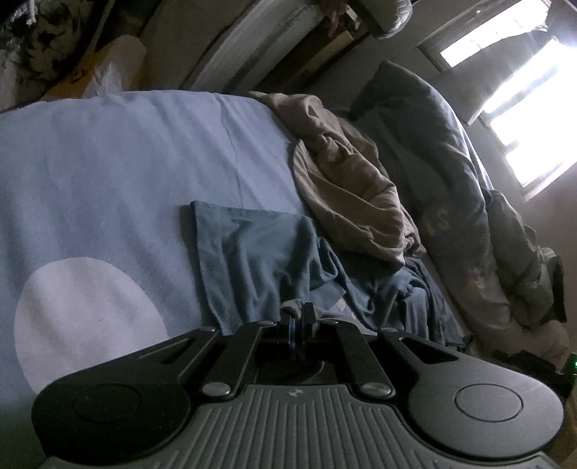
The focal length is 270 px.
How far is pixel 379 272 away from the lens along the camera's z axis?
308 millimetres

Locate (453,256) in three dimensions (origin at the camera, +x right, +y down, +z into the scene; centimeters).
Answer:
(41.3, 2.7, 62.6)

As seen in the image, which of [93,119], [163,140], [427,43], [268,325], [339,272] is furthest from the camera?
[427,43]

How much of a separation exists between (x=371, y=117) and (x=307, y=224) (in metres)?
0.574

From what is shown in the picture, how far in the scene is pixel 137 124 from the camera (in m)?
0.186

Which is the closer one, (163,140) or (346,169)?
(163,140)

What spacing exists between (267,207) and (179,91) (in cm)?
17.6

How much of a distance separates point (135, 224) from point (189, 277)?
0.049m

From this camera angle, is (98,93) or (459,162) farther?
(459,162)

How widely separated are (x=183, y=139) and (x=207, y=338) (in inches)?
7.94

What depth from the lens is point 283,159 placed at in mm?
330

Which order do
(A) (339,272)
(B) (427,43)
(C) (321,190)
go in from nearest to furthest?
1. (A) (339,272)
2. (C) (321,190)
3. (B) (427,43)

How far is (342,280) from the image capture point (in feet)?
0.831

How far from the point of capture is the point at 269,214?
240mm

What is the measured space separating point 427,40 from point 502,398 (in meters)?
1.371

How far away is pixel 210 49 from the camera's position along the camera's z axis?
48.7 cm

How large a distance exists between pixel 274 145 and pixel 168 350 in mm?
312

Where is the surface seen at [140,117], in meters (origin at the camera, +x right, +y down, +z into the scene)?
(-0.137, -0.113, 0.190)

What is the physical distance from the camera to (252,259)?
0.645 ft

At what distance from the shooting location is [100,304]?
11.0 cm

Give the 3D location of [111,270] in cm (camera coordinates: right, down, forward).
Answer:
(-10.1, 1.3, 12.4)

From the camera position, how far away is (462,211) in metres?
0.607

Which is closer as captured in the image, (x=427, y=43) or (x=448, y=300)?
(x=448, y=300)
